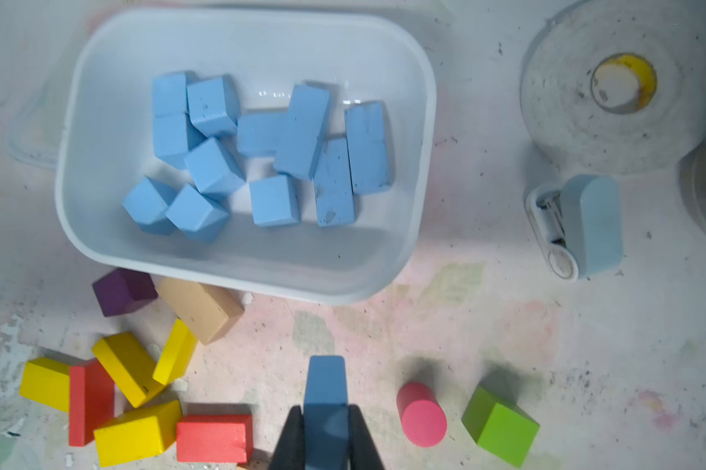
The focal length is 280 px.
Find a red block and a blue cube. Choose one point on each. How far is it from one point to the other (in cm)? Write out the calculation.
Red block: pixel (214, 438), depth ≈ 22.3 cm
Blue cube: pixel (214, 106), depth ≈ 21.7 cm
Gap in the image plane ≈ 24.5 cm
Depth gap = 22.3 - 21.7 = 0.6 cm
Straight-line distance = √(gap in the image plane² + depth gap²) = √(24.5² + 0.6²) = 24.5 cm
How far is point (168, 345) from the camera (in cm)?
22.1
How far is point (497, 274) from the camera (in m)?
0.214
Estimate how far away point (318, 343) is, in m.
0.230
